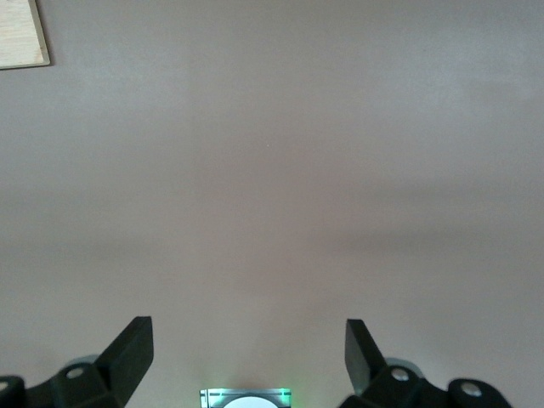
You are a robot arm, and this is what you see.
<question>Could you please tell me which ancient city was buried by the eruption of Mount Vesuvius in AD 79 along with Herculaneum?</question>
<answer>Pompeii</answer>
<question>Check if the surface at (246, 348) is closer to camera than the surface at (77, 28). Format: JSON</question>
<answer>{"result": false}</answer>
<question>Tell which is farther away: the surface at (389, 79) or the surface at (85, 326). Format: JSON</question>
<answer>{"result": "surface at (85, 326)"}</answer>
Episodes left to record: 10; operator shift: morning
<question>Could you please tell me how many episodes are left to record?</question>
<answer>There are 10 episodes left to record.</answer>
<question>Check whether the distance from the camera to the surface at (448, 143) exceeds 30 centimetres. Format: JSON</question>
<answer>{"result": true}</answer>
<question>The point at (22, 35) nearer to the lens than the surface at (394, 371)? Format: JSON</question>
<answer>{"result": false}</answer>
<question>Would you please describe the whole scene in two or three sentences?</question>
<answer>A plain, light grey surface with a soft sheen fills most of the view. Two black gripper fingers reach in from the lower corners, and between them at the bottom edge is a device with a bright white rounded part and a greenish glow. The corner of a pale, wood-like flat piece is visible at the top left.</answer>
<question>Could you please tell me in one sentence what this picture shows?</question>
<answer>It shows a mostly bare, pale grey surface seen from a gripper camera, with two black gripper fingers at the bottom and the corner of a light wooden piece at the top left.</answer>
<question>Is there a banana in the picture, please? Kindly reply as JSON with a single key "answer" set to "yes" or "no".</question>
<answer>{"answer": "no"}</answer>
